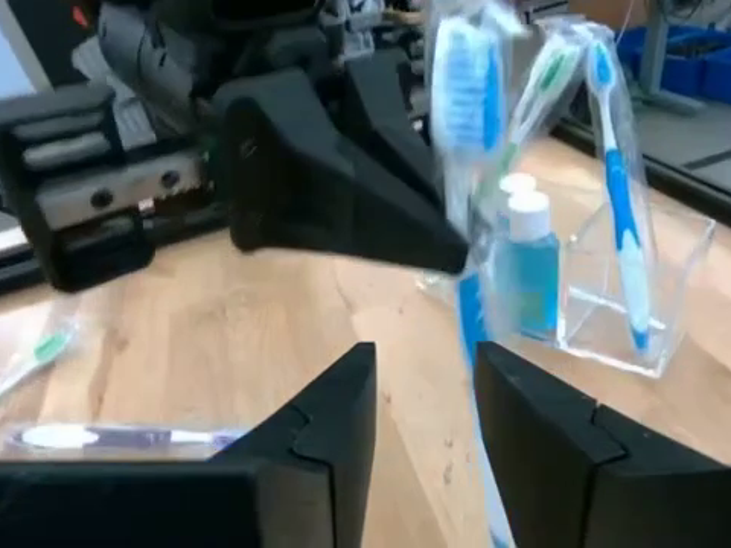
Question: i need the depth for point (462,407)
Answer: 28.9 cm.

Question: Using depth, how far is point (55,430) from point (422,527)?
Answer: That's roughly 24.9 cm.

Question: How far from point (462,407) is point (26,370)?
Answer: Around 34.0 cm, point to point.

